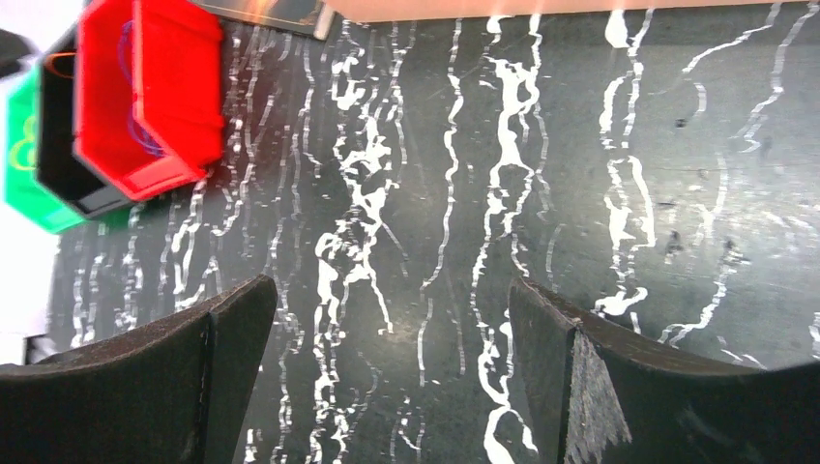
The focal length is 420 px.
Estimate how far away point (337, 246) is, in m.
0.305
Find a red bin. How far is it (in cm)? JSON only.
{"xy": [149, 121], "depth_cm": 32.9}
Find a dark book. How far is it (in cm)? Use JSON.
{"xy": [297, 21], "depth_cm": 33.5}
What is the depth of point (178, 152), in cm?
35.0
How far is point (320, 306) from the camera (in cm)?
31.0
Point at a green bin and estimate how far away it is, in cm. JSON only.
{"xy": [29, 198], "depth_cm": 52.9}
